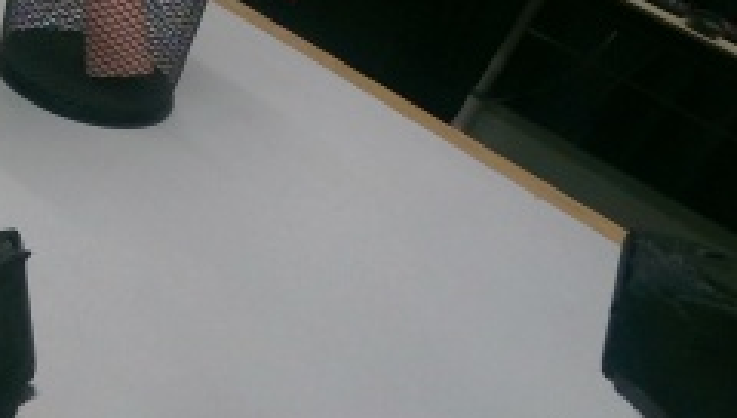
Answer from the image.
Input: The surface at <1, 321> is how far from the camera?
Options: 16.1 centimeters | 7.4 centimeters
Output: 7.4 centimeters
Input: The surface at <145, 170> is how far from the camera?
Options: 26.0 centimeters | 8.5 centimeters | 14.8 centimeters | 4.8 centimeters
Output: 26.0 centimeters
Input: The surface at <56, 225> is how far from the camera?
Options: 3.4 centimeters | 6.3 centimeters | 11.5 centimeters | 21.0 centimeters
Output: 21.0 centimeters
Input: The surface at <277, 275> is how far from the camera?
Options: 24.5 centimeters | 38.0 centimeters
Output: 24.5 centimeters
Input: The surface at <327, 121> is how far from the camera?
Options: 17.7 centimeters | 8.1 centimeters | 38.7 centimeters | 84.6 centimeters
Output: 38.7 centimeters
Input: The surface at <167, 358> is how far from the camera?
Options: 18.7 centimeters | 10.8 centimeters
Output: 18.7 centimeters
